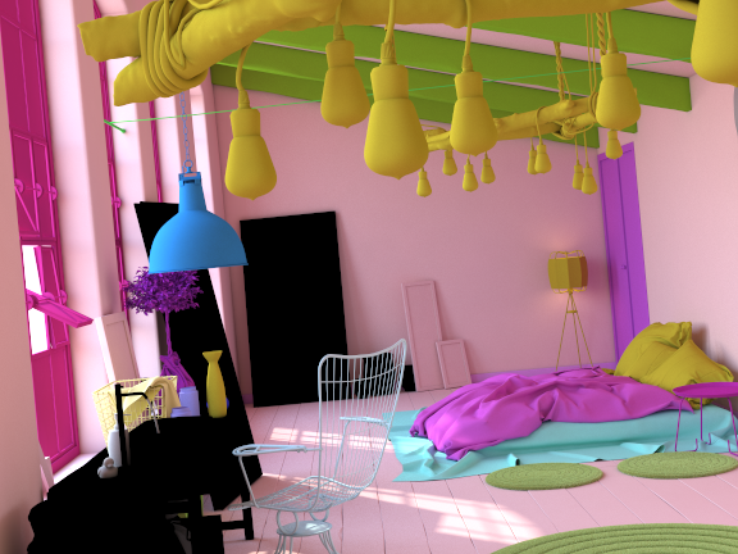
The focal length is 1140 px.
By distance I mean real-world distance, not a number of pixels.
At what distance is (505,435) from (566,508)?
1860 millimetres

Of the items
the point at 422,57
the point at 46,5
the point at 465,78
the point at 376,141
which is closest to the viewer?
the point at 376,141

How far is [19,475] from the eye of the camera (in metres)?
4.58

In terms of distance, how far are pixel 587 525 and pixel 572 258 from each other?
6721 millimetres

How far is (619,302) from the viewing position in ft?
43.7

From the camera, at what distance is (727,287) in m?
9.48

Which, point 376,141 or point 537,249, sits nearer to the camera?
point 376,141

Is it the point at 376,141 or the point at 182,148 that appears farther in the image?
the point at 182,148

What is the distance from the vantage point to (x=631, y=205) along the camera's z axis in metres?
12.4

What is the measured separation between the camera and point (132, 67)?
93.6 inches

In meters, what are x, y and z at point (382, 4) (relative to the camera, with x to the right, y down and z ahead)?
(0.03, -0.57, 2.36)

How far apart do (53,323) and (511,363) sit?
8.39 meters

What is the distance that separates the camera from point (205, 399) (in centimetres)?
819

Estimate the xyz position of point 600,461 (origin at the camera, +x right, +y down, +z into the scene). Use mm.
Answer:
(1704, 1357, 8523)

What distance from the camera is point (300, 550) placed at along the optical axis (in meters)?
6.65

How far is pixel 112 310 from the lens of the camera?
6.65 metres

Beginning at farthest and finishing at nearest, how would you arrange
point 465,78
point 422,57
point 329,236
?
point 329,236, point 422,57, point 465,78

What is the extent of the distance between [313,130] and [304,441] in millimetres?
4486

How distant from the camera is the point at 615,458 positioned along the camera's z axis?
8557 mm

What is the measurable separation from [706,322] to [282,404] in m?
5.11

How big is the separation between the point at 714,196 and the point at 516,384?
2.28m

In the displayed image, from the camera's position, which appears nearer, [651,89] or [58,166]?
[58,166]

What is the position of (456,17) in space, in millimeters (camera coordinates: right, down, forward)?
(186, -551, 2417)
